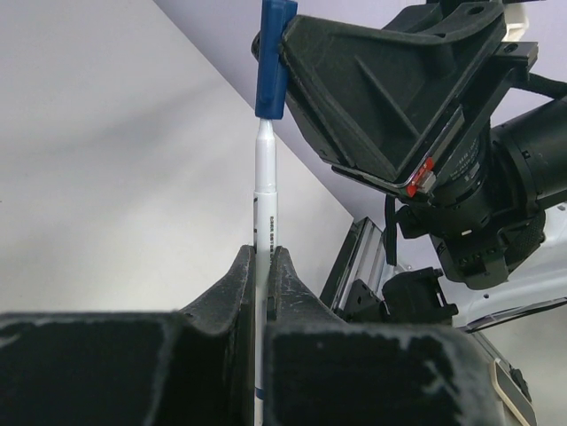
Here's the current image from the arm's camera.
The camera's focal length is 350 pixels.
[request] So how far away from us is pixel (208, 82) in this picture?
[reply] 61.3 cm from the camera.
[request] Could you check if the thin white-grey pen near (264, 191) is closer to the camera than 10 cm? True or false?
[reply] false
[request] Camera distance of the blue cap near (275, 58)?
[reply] The camera is 11.7 cm from the blue cap near (275, 58).
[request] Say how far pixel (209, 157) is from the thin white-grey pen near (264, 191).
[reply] About 39.5 cm, straight-line.
